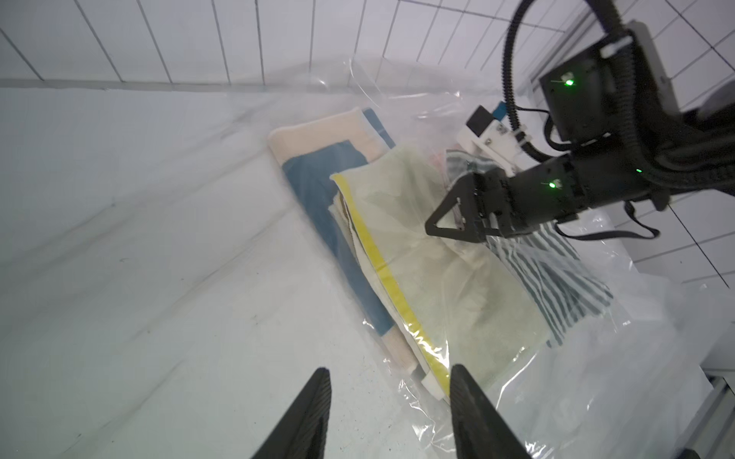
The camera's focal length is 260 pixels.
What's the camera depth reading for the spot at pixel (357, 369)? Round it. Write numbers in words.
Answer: Thirty centimetres
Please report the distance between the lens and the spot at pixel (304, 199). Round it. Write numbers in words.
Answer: Thirty-five centimetres
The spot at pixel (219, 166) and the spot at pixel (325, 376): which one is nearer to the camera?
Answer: The spot at pixel (325, 376)
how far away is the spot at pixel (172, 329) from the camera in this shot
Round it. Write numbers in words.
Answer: Twenty-six centimetres
